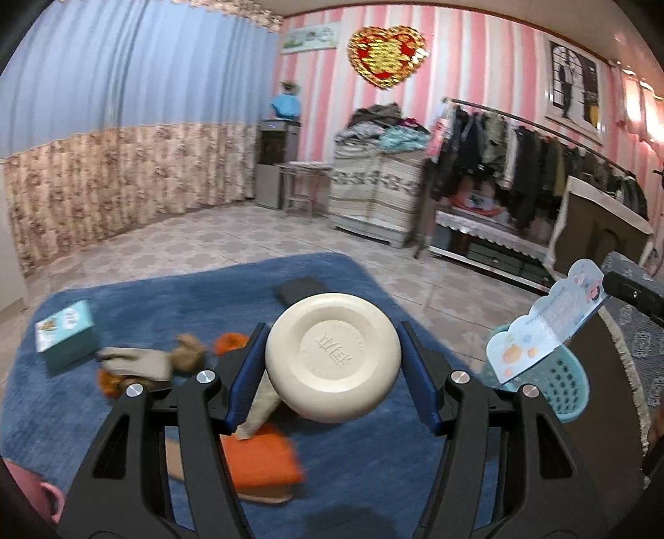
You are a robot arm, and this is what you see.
Q: How far is the cream round bowl at (332, 365) to the covered cabinet at (373, 194)? Measure in metres. Answer in JSON.
A: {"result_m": 2.10}
Q: does the blue rug at (373, 456) sit closer to the lens than the cream round bowl at (332, 365) does
Answer in JSON.
A: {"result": false}
Q: The beige soft toy at (145, 360) is less than 0.1 metres from camera, true? Answer in JSON.
A: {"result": false}
